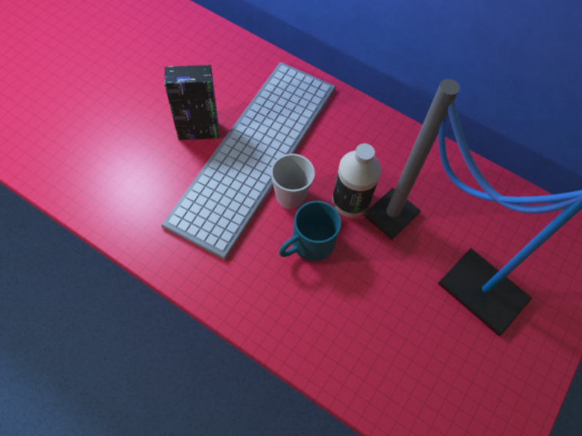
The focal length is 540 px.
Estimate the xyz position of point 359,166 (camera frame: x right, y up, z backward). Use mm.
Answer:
(110, 83, -870)

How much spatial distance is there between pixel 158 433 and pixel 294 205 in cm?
79.2

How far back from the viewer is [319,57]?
1.382m

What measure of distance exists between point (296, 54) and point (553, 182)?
70.5 centimetres

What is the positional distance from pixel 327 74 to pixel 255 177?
0.984ft

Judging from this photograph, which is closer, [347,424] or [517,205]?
[517,205]

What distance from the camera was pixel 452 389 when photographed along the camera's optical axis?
33.74 inches

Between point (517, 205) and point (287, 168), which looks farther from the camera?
point (287, 168)

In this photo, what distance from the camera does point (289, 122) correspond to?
1055 millimetres

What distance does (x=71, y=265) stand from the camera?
1.588 m

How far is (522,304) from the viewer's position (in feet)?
2.983

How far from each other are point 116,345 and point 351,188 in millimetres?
916

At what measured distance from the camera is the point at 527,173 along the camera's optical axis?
1273mm

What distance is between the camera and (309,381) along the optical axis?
85.3cm

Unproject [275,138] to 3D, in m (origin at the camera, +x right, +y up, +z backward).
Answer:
(-0.030, 0.151, -1.037)

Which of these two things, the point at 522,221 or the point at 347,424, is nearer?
the point at 347,424

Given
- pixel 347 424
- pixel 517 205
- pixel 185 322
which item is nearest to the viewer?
pixel 517 205

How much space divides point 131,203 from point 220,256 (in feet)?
0.649

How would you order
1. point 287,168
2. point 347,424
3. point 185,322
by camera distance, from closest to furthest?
point 347,424
point 287,168
point 185,322

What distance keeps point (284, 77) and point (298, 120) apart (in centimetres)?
11.0

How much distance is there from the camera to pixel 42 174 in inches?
39.35

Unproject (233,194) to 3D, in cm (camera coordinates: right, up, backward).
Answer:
(-10.4, 4.3, -97.8)

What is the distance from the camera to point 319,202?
90.6 centimetres
